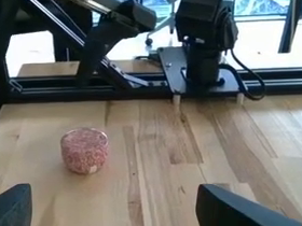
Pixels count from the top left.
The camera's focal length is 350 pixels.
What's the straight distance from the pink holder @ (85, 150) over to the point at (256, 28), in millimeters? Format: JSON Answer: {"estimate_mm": 3240}
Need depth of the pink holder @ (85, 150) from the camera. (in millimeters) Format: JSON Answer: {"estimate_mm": 431}
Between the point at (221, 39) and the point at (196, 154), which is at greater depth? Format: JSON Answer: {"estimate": "point at (221, 39)"}
